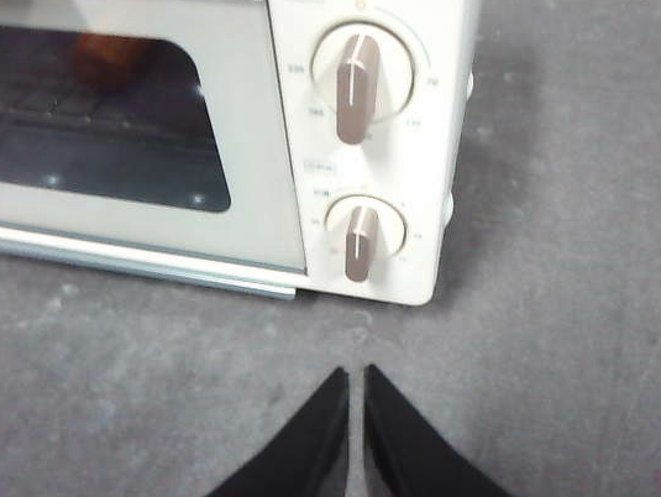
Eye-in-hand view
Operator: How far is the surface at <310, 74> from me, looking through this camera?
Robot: 0.198 m, roughly.
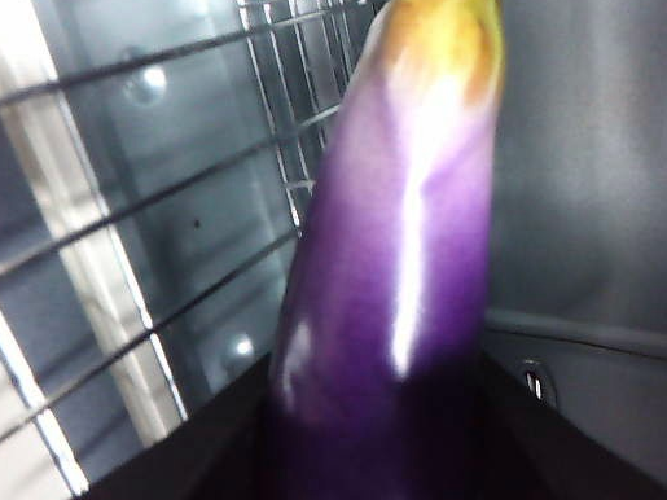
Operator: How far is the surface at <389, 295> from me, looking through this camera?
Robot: 0.083 m, roughly.
